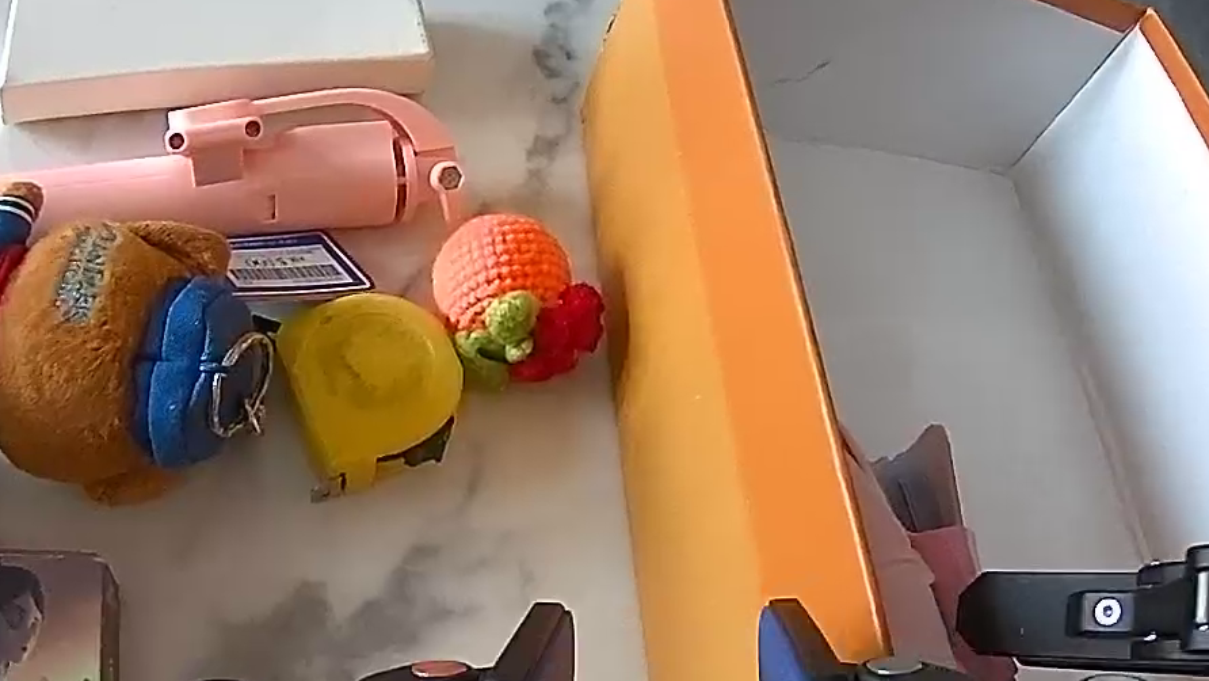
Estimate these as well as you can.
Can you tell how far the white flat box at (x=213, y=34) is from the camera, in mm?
305 mm

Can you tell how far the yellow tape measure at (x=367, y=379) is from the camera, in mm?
273 mm

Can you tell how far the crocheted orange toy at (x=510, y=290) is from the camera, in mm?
285 mm

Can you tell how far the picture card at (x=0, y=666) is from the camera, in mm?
195 mm

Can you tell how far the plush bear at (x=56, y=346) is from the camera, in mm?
211 mm

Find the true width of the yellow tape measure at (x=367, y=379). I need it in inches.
2.0 in

